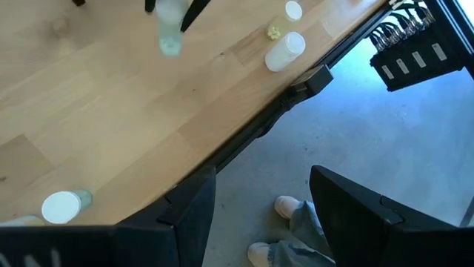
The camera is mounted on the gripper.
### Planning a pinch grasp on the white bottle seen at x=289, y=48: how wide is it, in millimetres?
33 mm

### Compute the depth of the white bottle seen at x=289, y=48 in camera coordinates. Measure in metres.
0.311 m

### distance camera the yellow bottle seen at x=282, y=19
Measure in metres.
0.329 m

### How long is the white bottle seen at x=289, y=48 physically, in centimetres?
6.4 cm

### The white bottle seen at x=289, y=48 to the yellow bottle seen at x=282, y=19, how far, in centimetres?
5.0 cm

